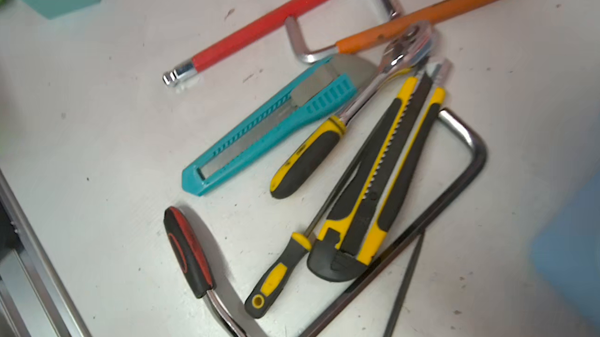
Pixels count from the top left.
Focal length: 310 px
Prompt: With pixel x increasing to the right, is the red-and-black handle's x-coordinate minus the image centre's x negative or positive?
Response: Negative.

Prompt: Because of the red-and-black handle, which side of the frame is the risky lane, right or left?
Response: Left.

